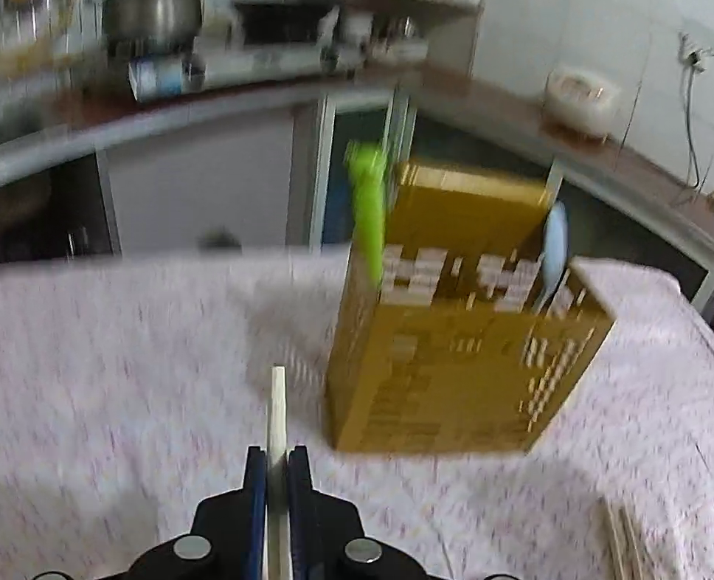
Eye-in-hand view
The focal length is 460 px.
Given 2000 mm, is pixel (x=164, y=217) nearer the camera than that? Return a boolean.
true
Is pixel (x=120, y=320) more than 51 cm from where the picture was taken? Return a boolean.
false
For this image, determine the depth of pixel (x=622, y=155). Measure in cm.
123.9 cm
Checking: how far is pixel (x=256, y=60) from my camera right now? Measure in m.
0.979 m
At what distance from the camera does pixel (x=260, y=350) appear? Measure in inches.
13.5 in
